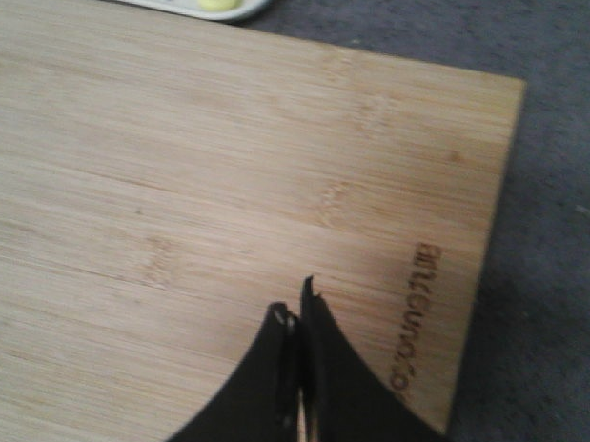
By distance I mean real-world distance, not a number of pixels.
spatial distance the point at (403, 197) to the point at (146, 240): 4.7 inches
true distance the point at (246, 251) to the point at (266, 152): 1.8 inches
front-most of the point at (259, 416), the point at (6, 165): the point at (259, 416)
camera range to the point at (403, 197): 8.3 inches
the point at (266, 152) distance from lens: 8.5 inches
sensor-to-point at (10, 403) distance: 8.4 inches
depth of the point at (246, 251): 8.4 inches
